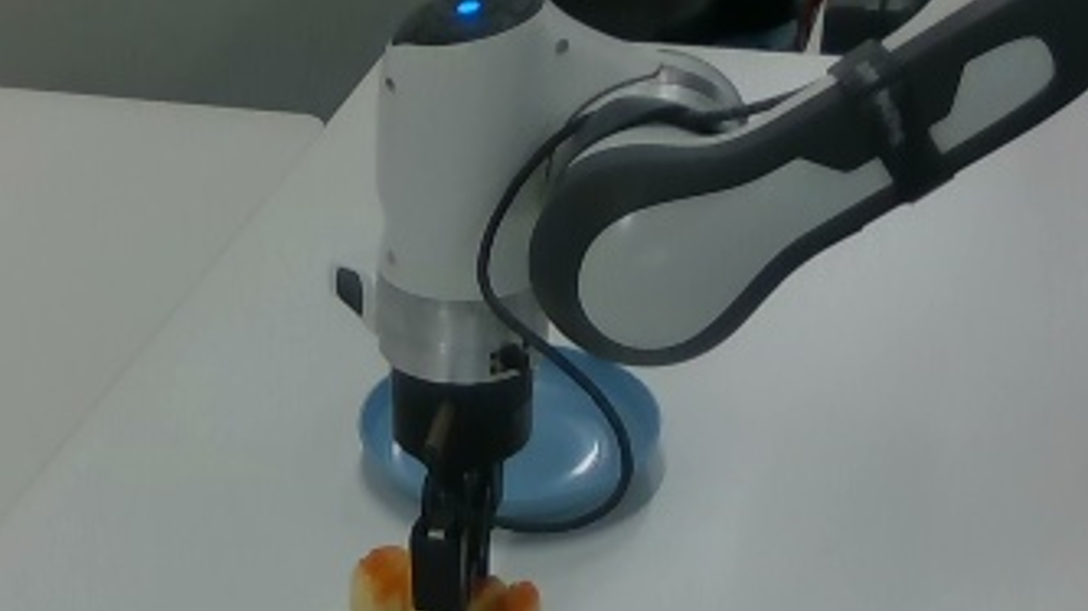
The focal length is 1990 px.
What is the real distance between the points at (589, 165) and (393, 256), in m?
0.133
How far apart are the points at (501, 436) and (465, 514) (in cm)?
4.7
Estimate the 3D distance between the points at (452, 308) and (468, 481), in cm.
10.9
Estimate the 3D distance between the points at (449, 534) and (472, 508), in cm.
3.8
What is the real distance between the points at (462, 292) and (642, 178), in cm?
13.8
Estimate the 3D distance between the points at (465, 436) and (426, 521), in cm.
6.7
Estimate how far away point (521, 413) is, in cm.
101.7
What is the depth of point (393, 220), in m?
0.958
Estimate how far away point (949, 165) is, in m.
0.823
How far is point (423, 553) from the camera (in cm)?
102.0
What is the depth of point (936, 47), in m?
0.800
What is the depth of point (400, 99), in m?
0.915
